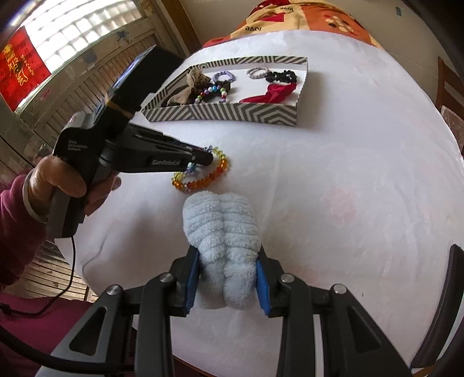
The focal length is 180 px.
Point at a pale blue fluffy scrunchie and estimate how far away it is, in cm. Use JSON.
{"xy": [223, 232], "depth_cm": 10.5}
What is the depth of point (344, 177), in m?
0.170
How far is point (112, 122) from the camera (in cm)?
10.2
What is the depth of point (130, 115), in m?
0.108
